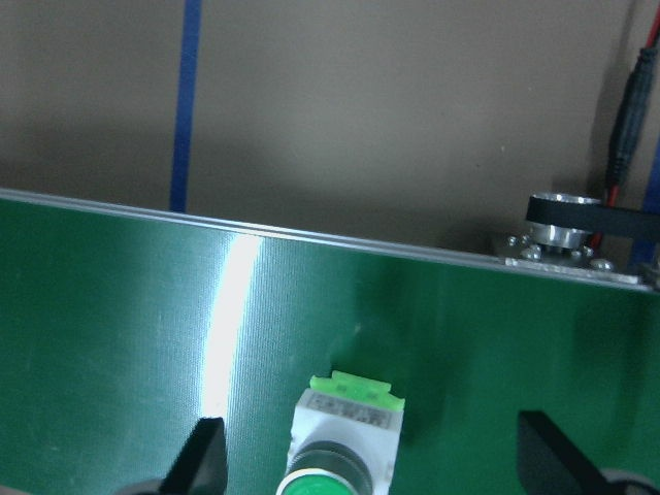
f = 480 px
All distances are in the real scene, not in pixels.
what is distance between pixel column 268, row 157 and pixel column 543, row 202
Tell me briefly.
Close to 13.9 cm.
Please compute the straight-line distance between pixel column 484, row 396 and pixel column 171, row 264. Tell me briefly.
Looks like 14.0 cm.
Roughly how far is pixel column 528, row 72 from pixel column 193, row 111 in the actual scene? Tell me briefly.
Approximately 17.3 cm.
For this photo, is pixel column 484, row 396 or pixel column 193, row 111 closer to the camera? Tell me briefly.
Pixel column 484, row 396.
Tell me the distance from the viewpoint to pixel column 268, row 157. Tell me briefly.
Close to 25.7 cm.
